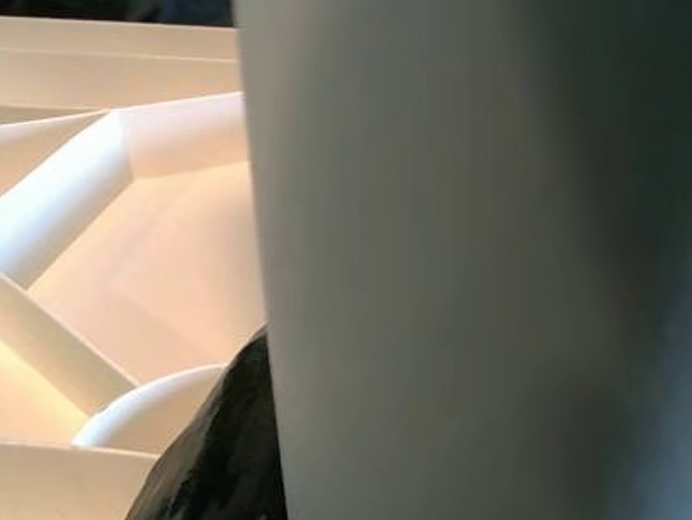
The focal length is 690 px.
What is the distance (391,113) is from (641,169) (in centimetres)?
1.6

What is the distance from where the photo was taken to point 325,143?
48mm

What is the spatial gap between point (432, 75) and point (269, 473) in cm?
3.9

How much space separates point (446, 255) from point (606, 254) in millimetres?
11

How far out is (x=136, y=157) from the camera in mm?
257

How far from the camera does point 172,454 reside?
0.070 meters

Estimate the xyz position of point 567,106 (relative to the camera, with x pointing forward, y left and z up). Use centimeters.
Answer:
(4.0, -1.3, 0.9)

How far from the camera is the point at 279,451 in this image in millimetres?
61

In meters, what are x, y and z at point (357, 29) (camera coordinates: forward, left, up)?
(0.044, -0.001, 0.015)

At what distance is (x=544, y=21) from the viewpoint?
3.8 cm

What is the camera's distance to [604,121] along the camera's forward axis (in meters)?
0.039

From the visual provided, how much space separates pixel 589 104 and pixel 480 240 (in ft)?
0.037

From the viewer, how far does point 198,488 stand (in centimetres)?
6.3

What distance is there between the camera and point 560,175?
41mm

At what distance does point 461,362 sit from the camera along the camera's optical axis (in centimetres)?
4.9

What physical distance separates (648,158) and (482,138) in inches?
0.40

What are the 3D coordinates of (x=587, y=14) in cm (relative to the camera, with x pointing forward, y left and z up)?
(3.7, -1.4, 1.4)

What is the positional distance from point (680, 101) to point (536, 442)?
26 mm
